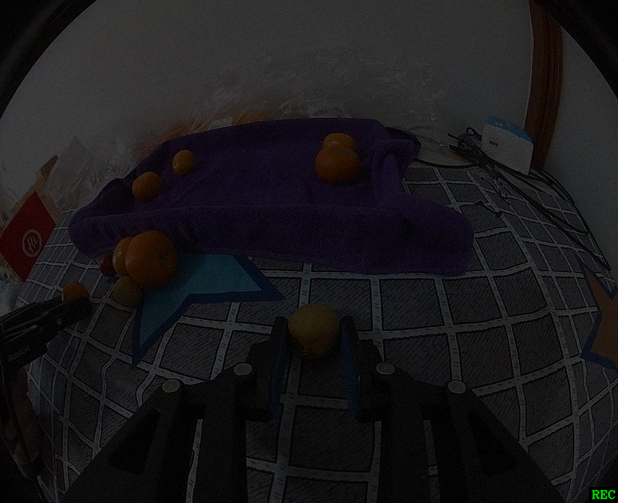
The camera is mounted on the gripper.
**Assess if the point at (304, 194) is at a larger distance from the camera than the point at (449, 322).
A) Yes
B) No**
A

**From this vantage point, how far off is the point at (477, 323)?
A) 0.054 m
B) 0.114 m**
B

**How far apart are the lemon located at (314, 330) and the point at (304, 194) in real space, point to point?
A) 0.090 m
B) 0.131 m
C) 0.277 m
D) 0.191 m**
B

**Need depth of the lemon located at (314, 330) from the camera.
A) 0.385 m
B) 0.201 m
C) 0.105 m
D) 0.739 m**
C

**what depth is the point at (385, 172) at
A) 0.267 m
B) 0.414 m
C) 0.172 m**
C

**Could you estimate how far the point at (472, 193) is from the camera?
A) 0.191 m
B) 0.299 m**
A

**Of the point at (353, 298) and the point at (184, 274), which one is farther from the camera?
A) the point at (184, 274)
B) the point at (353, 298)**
A

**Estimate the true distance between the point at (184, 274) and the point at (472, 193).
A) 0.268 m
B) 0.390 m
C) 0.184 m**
A

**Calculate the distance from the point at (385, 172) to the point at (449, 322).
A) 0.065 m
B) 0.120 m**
B

